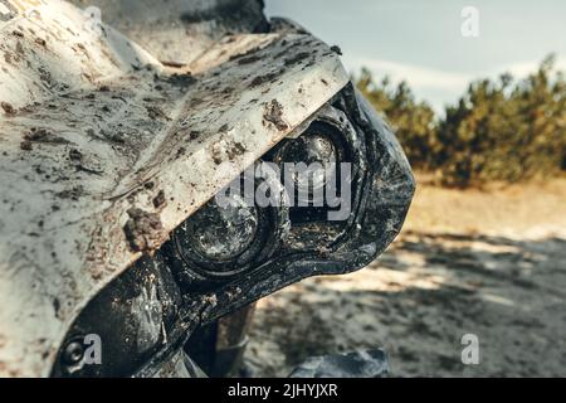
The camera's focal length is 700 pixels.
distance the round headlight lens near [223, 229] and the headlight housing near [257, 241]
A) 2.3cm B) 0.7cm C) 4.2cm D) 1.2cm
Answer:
C) 4.2cm
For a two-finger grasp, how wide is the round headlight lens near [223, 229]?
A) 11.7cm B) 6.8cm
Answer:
B) 6.8cm
